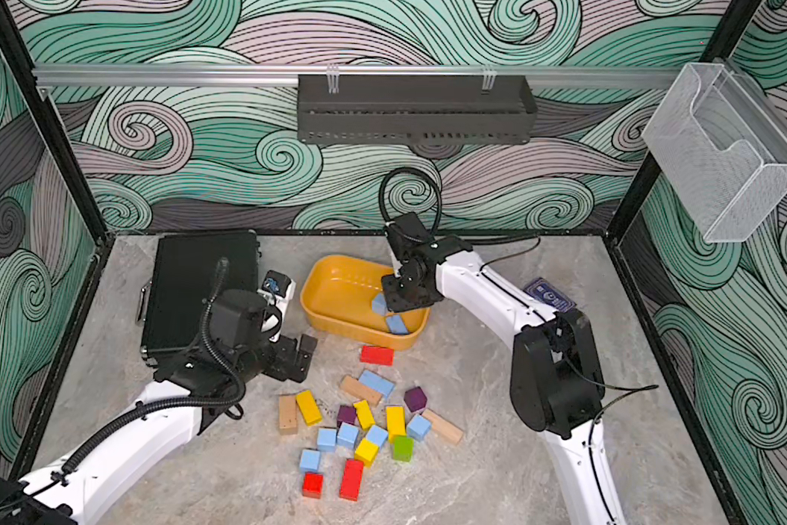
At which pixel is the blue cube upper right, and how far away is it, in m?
(419, 426), 0.916 m
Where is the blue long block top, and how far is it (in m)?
(377, 381), 0.983 m
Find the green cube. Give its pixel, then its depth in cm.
(402, 449), 91.6 cm
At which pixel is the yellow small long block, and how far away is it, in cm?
(365, 416), 94.4 cm
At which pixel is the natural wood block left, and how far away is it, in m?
(289, 408), 0.934 m
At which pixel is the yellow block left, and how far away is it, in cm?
(306, 400), 96.0 cm
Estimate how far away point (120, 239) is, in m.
1.242
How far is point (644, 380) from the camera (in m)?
0.999
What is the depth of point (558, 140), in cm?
110.1
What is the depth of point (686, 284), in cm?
104.1
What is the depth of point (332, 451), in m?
0.905
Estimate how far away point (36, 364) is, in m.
1.023
